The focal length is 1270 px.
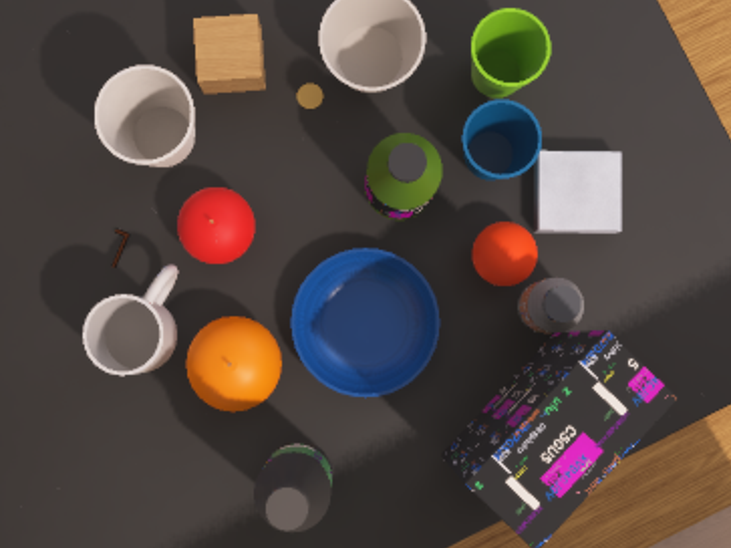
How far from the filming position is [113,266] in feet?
3.719

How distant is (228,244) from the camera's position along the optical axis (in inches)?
42.70

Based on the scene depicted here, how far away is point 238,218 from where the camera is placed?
1.085 m

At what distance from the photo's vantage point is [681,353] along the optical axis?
3.744ft

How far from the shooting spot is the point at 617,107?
1152mm
